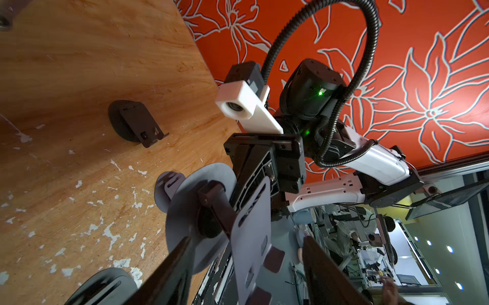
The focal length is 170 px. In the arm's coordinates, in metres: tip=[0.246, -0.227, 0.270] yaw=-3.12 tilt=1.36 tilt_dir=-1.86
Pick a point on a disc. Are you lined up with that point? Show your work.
Disc: at (190, 206)
Going straight down, the gripper lands at: (70, 280)
Offset right in the image ≈ -0.007 m (measured in the arm's xy plane; from this camera angle, the point appears right of the landing spot)
Offset up in the image ≈ 0.030 m
Image right, in the arm's axes = (cos(yaw), sin(yaw)) = (cos(-3.12), sin(-3.12)) = (-1.000, -0.022)
Image up, in the arm's axes = (-sin(yaw), cos(yaw)) = (0.022, -1.000)
Move = offset right · image right + offset up · image up = -0.007 · (-1.000, -0.022) + 0.030 · (0.022, -1.000) = (0.008, -0.030) m
Goal = tip + move = (0.246, -0.227) + (0.008, -0.030) = (0.254, -0.257) m
Length of the move = √(0.008² + (-0.030)²) = 0.031 m
Lined up (within 0.02 m)? 0.031 ≥ 0.02, so no
